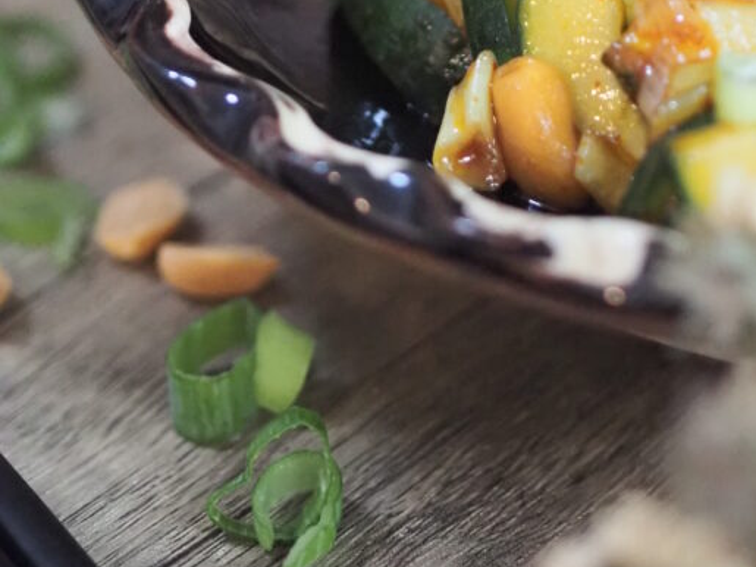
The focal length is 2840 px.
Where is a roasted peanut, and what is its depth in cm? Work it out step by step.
Pixel: (538, 129)
Endpoints: (517, 58), (557, 207)
Size in pixels = sqrt((557 - 517)**2 + (207 - 58)**2) = 154 px
Real size ~ 1.5 cm
Distance = focal length * real size / size in pixels = 2840 * 1.5 / 154 = 27.7 cm
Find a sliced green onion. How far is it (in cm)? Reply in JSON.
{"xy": [284, 491], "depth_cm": 28.7}
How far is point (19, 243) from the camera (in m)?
0.325
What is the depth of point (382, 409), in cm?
30.1
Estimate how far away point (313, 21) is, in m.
0.311
